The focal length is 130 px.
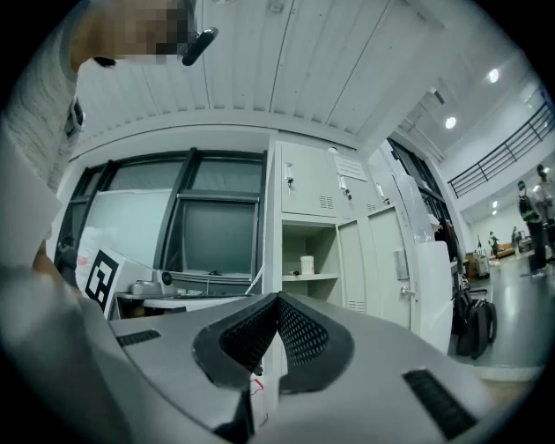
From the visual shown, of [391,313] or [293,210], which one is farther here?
[293,210]

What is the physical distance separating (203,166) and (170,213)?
2.454ft

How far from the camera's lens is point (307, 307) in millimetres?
78

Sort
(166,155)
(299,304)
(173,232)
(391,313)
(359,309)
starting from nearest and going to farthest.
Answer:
(299,304) → (391,313) → (359,309) → (173,232) → (166,155)

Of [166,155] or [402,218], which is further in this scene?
[166,155]

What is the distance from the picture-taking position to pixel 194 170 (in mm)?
1430

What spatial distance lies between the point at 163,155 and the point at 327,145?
2211 mm

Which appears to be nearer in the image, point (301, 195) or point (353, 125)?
point (301, 195)

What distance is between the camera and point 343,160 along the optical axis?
72.1 centimetres

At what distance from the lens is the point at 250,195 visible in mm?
1310

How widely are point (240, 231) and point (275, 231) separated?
2.695 feet

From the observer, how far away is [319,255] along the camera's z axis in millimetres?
709

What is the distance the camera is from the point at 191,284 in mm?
918

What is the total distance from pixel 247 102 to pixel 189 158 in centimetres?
94.2

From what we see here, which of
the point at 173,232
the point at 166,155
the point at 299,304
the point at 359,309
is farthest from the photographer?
the point at 166,155

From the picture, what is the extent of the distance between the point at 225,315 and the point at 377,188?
3.070 feet

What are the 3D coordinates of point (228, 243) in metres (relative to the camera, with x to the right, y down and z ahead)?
(-0.447, 0.196, 1.168)

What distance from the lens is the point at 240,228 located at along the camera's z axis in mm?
1236

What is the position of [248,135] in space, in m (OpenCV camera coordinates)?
(-0.331, -1.002, 1.369)

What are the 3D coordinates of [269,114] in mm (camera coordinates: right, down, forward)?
(-104, -1303, 1371)

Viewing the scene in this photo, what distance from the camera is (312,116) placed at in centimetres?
141.2

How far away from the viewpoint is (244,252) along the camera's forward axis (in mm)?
1161

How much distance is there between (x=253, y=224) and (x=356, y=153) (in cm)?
176.2
